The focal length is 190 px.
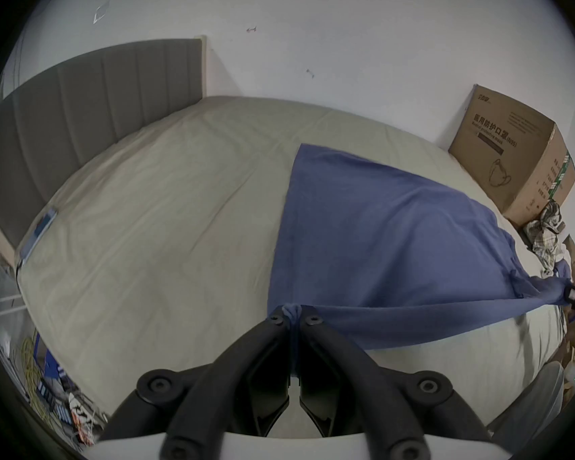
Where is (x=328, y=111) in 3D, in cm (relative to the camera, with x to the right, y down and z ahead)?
(19.2, -57.3, 79.0)

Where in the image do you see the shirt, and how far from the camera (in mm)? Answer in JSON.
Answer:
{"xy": [384, 237], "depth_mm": 253}

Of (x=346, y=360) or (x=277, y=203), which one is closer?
(x=346, y=360)

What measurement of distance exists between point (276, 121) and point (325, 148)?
0.237m

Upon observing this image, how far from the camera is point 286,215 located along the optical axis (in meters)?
0.271

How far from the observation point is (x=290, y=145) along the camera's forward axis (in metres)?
0.440

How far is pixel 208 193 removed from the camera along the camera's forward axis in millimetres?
290

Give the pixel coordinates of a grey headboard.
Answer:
[75, 119]

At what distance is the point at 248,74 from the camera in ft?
2.572

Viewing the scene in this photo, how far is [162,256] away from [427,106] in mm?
1263

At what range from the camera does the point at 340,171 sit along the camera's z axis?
359mm

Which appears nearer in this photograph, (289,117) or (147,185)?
(147,185)

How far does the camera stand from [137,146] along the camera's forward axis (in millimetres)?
398

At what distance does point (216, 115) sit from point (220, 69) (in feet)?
1.721

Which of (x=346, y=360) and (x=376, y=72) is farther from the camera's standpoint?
(x=376, y=72)

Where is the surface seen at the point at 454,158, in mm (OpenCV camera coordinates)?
(944, -403, 755)

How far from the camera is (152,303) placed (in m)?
0.166

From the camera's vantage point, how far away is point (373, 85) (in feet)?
2.363

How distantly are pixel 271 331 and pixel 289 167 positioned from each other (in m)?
0.330
